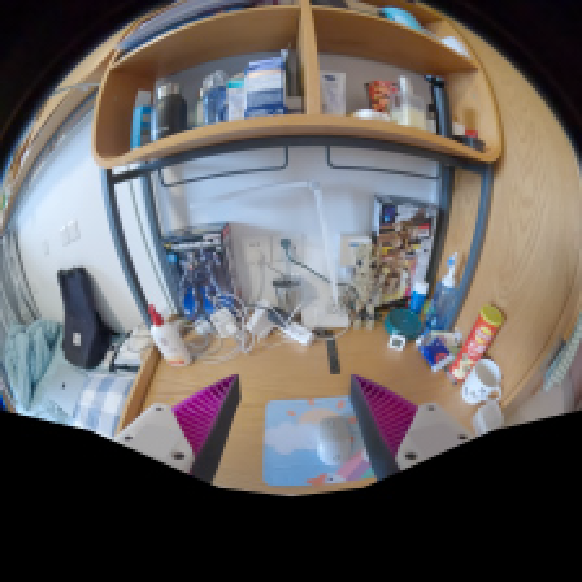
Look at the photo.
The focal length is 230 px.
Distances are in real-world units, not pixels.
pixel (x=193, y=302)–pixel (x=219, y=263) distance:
17.4 cm.
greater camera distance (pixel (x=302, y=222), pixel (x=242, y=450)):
Pixel (x=302, y=222).
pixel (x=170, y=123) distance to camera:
26.0 cm.
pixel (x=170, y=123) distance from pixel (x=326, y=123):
25.9 cm.
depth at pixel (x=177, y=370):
55.0 cm.
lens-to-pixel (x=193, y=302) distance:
67.5 cm.
